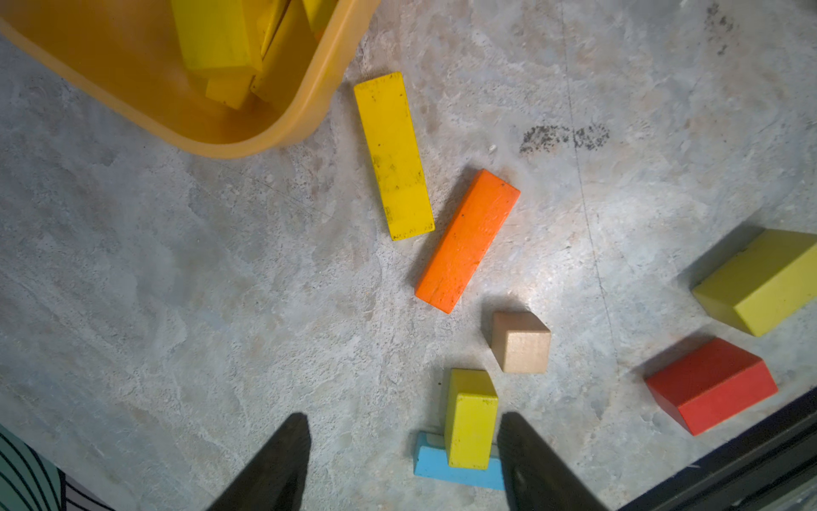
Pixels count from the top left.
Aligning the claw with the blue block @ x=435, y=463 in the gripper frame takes 25mm to the right and 146mm down.
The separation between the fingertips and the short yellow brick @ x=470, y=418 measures 124mm.
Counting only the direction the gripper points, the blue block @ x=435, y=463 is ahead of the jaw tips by 70mm.
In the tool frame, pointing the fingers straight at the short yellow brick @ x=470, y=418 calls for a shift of 46mm to the right and 93mm down.
